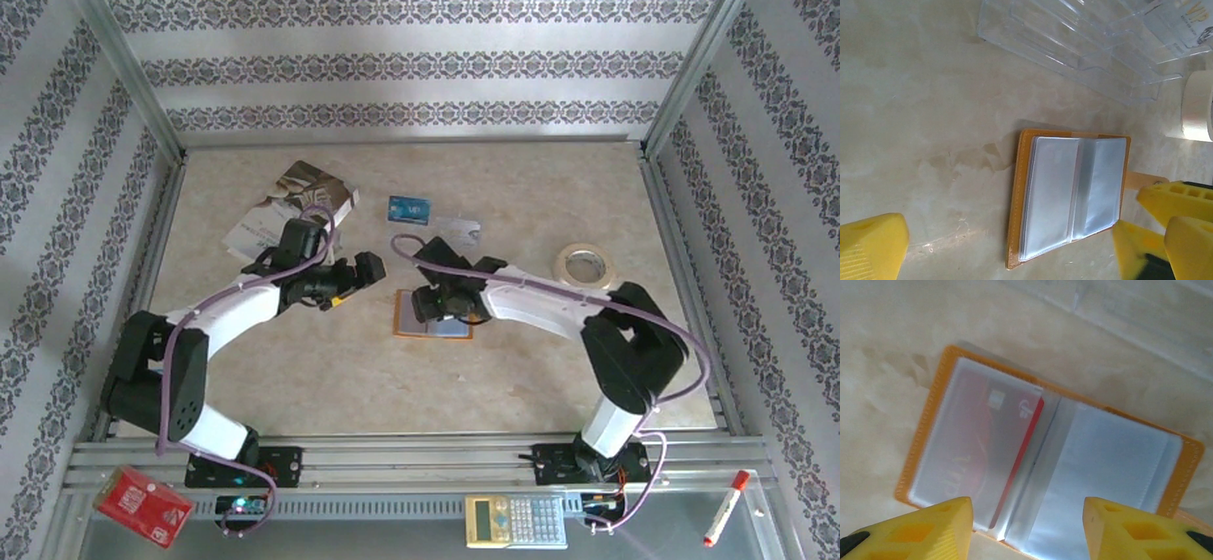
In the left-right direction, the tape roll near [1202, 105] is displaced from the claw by 0.251 meters to the right.
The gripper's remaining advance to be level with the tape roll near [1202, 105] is 0.300 meters.
